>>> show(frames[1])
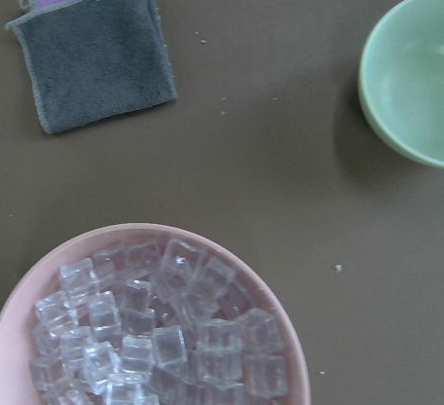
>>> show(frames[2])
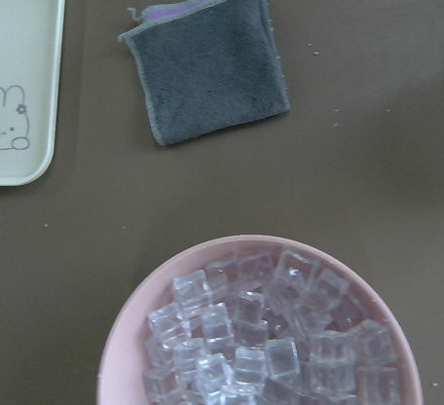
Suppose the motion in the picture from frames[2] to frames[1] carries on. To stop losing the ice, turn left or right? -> left
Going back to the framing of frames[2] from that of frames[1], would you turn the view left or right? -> left
